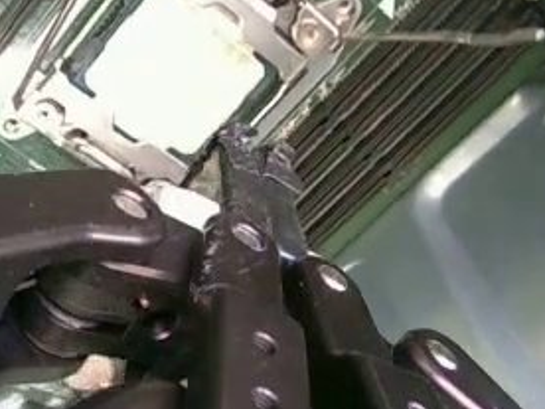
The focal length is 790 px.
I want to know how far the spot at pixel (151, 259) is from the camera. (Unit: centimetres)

11.0 cm, roughly.

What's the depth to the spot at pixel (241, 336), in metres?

About 0.092 m.

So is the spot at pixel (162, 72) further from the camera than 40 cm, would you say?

No.

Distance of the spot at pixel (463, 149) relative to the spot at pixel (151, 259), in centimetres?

Roughly 18.1 cm in a straight line.

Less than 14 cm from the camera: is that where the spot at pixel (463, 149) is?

No.

